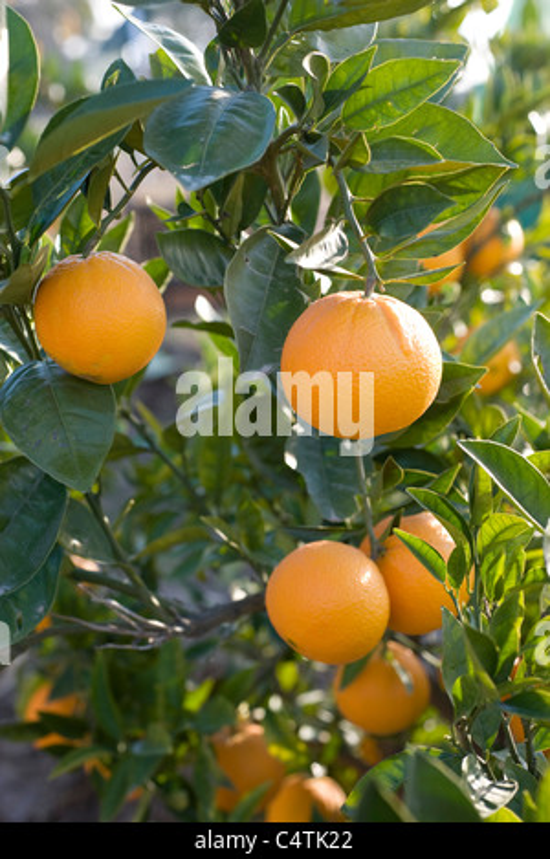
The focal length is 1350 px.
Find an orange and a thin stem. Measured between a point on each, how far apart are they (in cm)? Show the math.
Orange: at (356, 354), depth ≈ 63.8 cm
Thin stem: at (360, 235), depth ≈ 65.5 cm
Difference in the image plane ≈ 5.9 cm
Depth difference = 65.5 − 63.8 = 1.7 cm
Straight-line distance = √(difference in the image plane² + depth difference²) = √(5.9² + 1.7²) = 6.1 cm
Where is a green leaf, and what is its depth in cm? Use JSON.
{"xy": [101, 119], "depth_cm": 59.6}
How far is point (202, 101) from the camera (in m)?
0.641
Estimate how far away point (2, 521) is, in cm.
73.1
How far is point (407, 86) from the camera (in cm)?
67.7
